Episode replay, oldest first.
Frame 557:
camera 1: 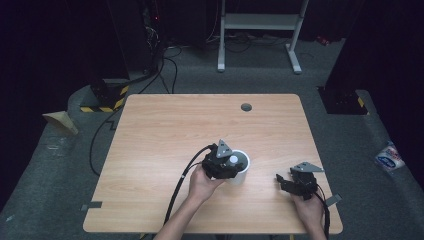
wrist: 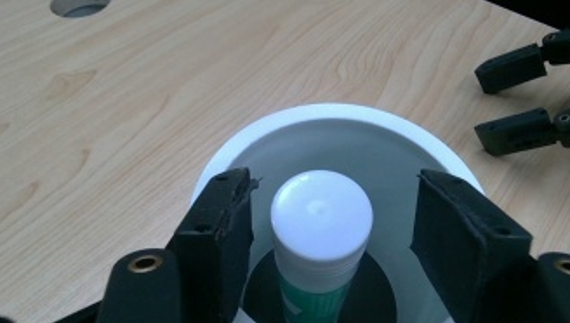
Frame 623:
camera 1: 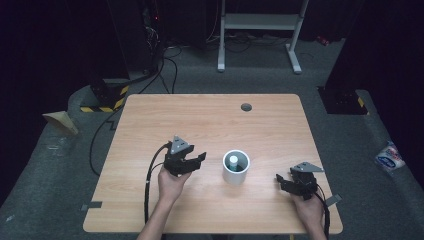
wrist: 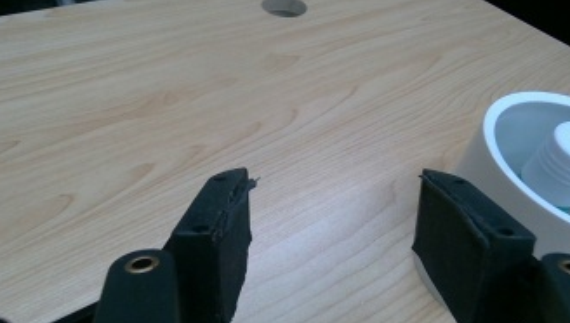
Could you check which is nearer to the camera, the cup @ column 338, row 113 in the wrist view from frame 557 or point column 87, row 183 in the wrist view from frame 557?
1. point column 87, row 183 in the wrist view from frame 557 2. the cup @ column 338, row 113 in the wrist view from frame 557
2. the cup @ column 338, row 113 in the wrist view from frame 557
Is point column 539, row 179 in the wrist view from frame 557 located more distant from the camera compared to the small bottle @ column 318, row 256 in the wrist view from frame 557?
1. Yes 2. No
1. Yes
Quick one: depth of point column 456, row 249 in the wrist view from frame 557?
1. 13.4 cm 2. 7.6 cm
2. 7.6 cm
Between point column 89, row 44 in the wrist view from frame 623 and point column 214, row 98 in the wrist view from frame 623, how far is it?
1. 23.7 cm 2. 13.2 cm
2. 13.2 cm
